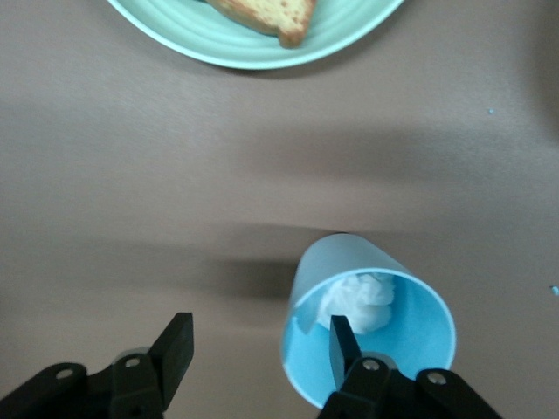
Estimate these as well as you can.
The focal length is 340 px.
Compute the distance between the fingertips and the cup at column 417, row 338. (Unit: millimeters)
approximately 81 mm
